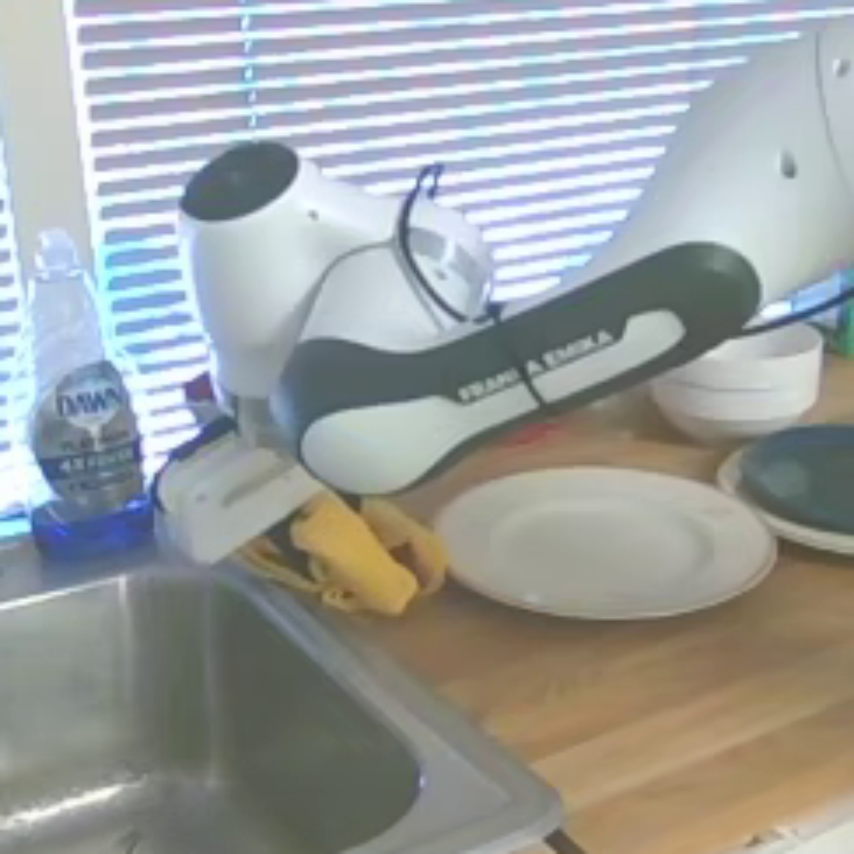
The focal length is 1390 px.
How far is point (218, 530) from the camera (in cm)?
89.7
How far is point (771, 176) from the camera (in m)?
0.615
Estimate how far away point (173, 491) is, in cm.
86.7
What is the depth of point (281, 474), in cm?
90.3
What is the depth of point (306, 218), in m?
0.744
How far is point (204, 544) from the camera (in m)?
0.896
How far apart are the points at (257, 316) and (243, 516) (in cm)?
17.0
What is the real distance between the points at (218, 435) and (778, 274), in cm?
36.5
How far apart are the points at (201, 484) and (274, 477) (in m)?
0.059
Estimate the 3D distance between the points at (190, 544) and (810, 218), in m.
0.438
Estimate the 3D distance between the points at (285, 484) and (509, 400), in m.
0.263
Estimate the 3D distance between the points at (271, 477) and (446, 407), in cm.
23.4
